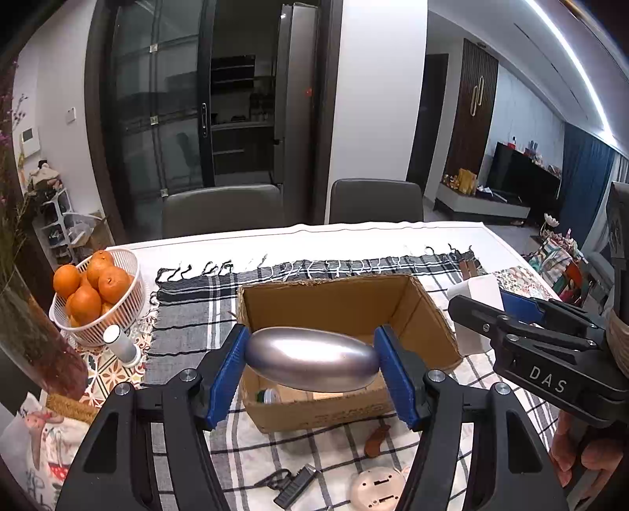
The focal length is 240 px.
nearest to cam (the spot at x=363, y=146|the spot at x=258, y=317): The spot at x=258, y=317
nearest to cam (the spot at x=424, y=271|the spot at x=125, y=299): The spot at x=125, y=299
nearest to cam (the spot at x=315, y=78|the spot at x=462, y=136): The spot at x=315, y=78
